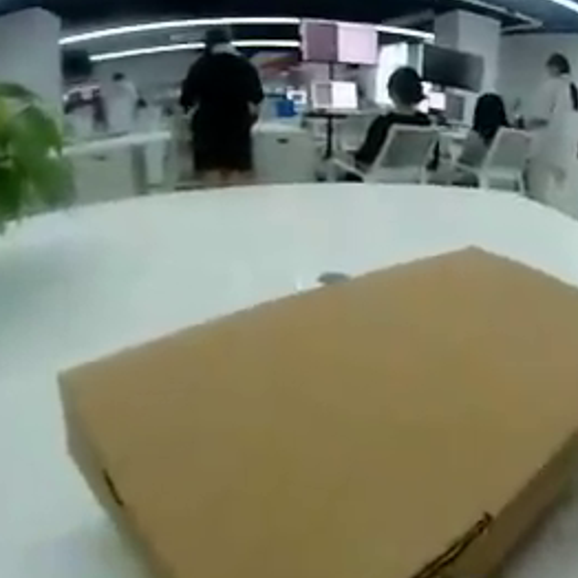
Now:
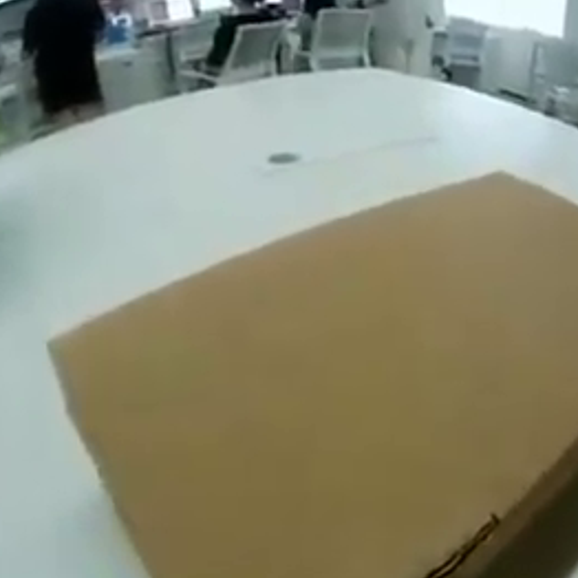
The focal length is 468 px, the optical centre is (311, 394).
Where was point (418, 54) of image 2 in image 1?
[568, 185]
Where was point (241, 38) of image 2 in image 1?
[394, 138]
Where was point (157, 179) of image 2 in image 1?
[200, 274]
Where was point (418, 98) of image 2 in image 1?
[535, 230]
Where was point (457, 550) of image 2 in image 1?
on the gripper
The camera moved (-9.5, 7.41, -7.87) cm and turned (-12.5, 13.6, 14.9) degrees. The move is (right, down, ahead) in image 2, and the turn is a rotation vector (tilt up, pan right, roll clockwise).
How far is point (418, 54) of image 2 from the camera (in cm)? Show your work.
Match in image 1: (568, 185)
Lens distortion: too large to triangulate
Estimated depth ≈ 307.2 cm
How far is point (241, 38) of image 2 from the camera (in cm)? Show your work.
Match in image 1: (394, 138)
Lens distortion: too large to triangulate
Estimated depth ≈ 191.9 cm
